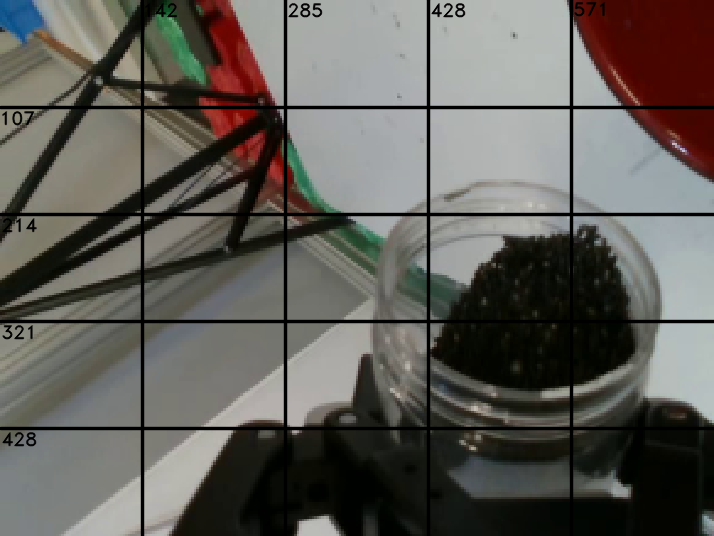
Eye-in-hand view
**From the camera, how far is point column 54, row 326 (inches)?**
38.8

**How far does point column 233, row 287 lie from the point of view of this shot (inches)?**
40.9

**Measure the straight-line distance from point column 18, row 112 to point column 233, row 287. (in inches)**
55.8

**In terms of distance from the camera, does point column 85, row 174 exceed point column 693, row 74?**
Yes.

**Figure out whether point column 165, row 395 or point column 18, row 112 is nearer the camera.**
point column 165, row 395

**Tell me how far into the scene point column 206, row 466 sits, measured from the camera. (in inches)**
31.3

